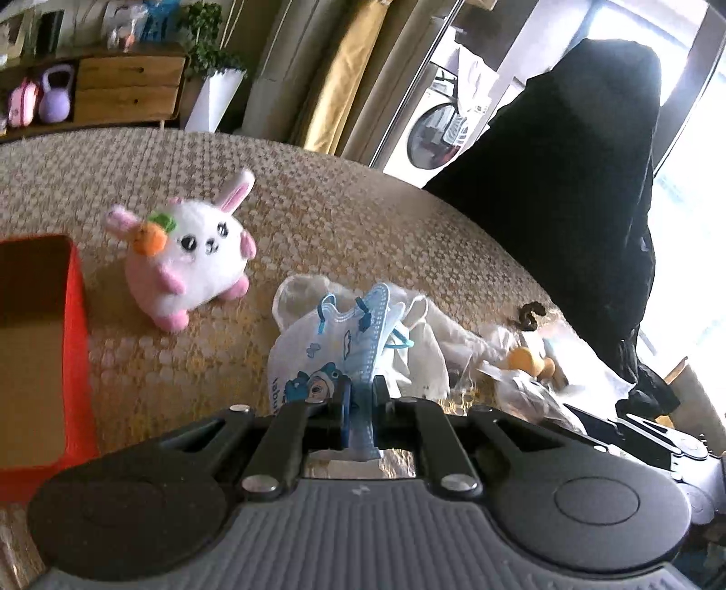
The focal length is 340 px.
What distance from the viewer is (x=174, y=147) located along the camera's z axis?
17.72 inches

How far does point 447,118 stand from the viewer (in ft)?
5.844

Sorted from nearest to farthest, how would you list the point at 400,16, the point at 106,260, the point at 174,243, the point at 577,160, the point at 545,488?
the point at 545,488
the point at 174,243
the point at 106,260
the point at 577,160
the point at 400,16

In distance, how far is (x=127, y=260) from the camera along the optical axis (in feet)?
0.706

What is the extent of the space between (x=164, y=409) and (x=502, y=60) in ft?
8.014

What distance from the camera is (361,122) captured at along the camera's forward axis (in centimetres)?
154.3

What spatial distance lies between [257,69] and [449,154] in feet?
4.403

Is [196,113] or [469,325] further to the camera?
[196,113]

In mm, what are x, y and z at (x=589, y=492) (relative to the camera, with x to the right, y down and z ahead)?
(45, 37, 47)

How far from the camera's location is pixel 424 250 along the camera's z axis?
1.721ft

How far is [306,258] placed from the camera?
1.283 feet

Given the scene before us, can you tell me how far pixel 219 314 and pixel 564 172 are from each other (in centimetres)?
81.2

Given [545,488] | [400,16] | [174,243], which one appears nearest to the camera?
[545,488]

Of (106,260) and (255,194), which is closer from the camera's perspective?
(106,260)

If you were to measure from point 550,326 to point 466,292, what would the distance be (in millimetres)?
198

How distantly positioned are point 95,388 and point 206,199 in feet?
0.931

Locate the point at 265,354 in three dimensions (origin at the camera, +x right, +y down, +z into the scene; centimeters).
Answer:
(-8.1, 4.5, 27.9)

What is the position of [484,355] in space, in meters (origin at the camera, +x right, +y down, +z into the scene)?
(0.139, 0.059, 0.361)

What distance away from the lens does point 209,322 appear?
27.6cm

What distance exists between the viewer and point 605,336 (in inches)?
28.97

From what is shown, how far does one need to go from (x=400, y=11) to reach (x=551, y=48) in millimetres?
1501

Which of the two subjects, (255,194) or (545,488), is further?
(255,194)

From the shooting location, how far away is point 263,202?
439 millimetres
